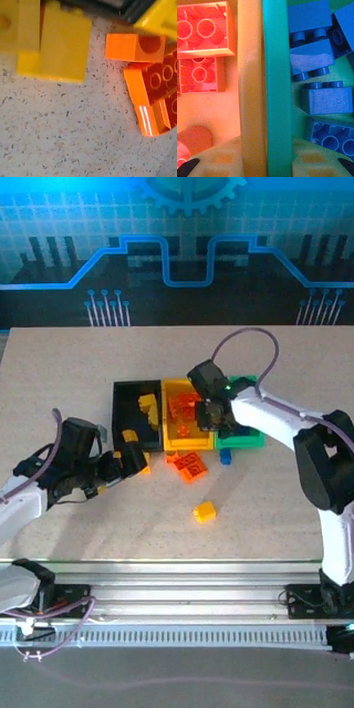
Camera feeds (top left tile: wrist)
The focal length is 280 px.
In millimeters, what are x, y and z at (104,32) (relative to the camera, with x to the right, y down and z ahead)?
(12, -42, 217)

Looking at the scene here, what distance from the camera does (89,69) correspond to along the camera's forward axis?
21.1 cm

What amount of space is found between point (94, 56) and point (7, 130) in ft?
0.275

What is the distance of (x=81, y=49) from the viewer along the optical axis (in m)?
0.169

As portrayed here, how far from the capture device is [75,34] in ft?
0.543

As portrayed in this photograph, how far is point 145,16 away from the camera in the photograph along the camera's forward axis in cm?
18.5

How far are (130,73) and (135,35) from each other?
3.4 cm

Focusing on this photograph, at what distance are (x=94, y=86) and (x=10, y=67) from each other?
67mm

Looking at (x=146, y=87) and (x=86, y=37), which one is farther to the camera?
(x=146, y=87)

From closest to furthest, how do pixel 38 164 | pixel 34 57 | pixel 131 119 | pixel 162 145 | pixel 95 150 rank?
pixel 34 57
pixel 38 164
pixel 95 150
pixel 131 119
pixel 162 145

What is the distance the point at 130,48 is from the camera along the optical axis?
0.204 metres

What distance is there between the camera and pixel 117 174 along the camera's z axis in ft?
0.775

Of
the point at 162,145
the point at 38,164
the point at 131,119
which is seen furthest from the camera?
the point at 162,145

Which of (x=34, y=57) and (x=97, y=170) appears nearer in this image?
(x=34, y=57)

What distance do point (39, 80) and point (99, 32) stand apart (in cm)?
6.2

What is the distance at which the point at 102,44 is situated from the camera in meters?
0.217

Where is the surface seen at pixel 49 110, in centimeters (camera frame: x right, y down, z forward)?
(-2.7, 1.6, 19.3)

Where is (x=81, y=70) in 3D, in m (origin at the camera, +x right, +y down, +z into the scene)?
(-0.004, -0.010, 0.170)

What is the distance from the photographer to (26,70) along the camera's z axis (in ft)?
0.519

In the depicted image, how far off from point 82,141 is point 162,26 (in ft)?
0.334

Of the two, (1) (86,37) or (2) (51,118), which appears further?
(2) (51,118)

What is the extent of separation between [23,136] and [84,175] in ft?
0.206

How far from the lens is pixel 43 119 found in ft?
0.628
